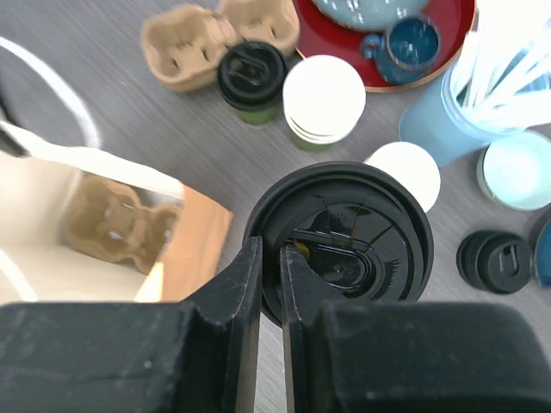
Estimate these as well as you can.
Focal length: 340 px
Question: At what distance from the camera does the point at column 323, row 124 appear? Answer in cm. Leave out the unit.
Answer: 36.7

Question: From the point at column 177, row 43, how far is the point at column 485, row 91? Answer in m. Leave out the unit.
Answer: 0.414

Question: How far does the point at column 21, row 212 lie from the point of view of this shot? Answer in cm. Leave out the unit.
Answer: 39.1

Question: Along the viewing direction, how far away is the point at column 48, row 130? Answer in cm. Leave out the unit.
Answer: 50.7

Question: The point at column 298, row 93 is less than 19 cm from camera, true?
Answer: No

